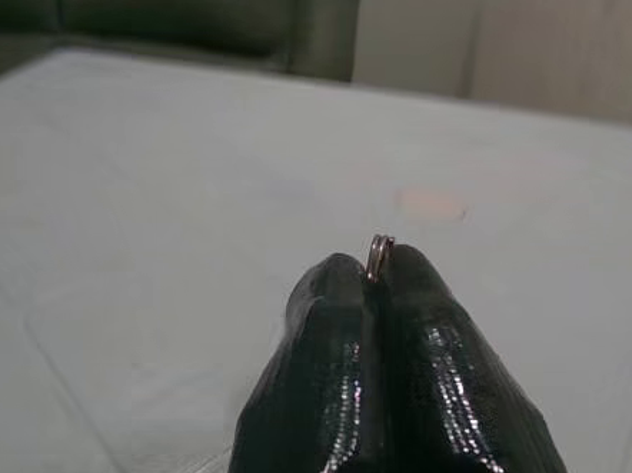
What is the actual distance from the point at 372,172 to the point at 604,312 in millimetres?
210

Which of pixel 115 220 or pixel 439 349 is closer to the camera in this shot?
pixel 439 349

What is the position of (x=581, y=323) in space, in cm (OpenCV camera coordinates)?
(13.5, 4.4, 29.6)

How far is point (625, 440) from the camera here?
221mm

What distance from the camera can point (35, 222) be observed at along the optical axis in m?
0.311

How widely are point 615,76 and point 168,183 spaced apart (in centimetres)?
84.8

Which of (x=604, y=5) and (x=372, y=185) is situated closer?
(x=372, y=185)

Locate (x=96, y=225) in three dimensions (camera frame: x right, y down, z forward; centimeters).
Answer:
(-12.0, -0.6, 31.8)

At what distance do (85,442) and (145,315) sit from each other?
7.3 centimetres

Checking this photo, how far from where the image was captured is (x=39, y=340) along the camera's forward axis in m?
0.224

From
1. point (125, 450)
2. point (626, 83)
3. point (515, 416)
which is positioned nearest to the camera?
point (515, 416)

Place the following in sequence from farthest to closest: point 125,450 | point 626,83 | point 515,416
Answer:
point 626,83, point 125,450, point 515,416

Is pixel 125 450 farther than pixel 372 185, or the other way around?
pixel 372 185

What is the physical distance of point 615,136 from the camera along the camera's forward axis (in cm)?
75.6

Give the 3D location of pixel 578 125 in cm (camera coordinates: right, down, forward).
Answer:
(34.6, -14.7, 76.8)

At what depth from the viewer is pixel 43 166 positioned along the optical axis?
384 millimetres

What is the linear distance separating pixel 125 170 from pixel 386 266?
33.9 centimetres

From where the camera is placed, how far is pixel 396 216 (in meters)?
0.390

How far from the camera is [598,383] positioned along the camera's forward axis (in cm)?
25.2

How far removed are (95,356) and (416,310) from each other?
0.588ft

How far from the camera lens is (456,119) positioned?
0.727 m

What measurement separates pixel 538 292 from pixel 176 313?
19.5 centimetres

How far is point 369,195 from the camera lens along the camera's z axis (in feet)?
1.372
